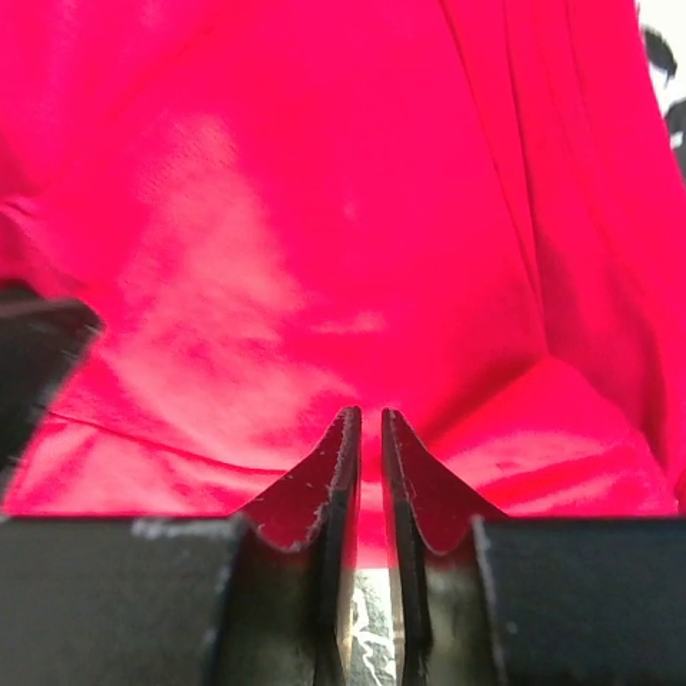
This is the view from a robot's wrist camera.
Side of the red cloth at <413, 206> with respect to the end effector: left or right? Right.
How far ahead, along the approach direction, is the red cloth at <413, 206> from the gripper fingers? ~2 inches.
